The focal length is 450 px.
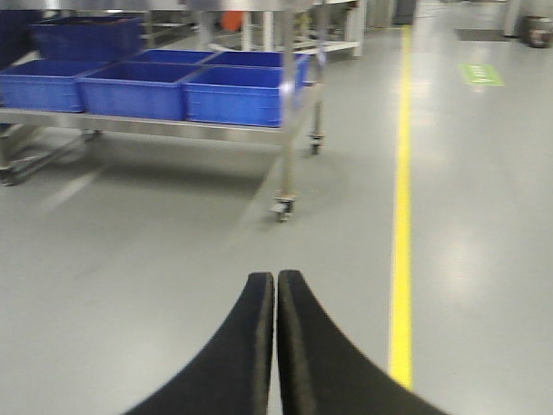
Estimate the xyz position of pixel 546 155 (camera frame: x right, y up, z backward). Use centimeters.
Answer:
(145.9, 28.2, -245.3)

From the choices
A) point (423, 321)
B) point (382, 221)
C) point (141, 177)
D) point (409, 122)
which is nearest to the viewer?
point (423, 321)

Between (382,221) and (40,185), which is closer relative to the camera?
(382,221)

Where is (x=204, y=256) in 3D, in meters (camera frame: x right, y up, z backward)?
(-0.274, -0.187, -1.717)

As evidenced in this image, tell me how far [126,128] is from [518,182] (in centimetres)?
185.5

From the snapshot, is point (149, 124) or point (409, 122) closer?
point (149, 124)

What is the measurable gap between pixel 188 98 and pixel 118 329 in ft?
3.21

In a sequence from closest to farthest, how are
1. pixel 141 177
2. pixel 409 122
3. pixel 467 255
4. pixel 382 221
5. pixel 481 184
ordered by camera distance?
pixel 467 255 → pixel 382 221 → pixel 481 184 → pixel 141 177 → pixel 409 122

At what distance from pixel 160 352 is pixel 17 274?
710mm

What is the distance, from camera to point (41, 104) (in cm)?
208.6

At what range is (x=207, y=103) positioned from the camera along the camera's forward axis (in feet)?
6.16

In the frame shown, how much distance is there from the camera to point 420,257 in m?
1.68

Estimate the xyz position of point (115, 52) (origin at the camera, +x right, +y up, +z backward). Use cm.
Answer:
(-82.6, 80.0, -228.7)

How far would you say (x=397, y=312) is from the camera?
143.1cm

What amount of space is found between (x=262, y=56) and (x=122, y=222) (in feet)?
3.57

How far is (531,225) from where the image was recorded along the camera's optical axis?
1.86m

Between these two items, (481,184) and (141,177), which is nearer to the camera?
(481,184)

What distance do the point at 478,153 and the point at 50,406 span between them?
7.604 ft

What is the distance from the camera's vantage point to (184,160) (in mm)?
2538

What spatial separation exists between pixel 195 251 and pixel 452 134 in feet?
5.98

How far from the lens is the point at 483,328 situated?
53.79 inches

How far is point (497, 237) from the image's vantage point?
178.4 centimetres

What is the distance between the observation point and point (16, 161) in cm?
235.1
